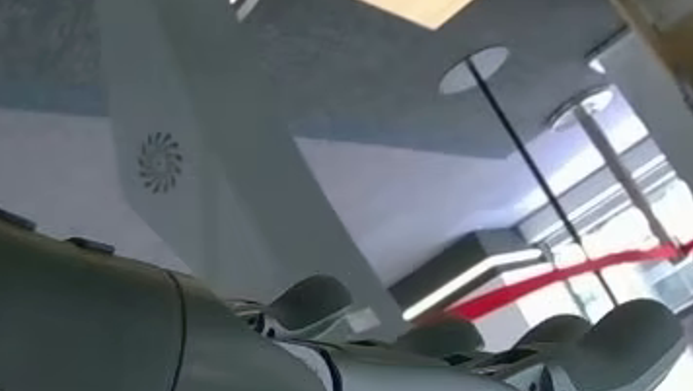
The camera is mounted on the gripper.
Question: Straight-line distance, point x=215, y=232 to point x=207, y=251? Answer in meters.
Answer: 0.031 meters.

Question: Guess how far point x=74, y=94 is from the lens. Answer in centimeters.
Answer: 196.7 centimeters.

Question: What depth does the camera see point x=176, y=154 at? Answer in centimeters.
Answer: 124.4 centimeters.

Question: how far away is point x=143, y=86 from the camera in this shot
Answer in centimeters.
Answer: 129.4 centimeters.

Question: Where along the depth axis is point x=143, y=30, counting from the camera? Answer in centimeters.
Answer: 130.3 centimeters.

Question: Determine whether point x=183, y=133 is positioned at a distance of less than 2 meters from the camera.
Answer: Yes.

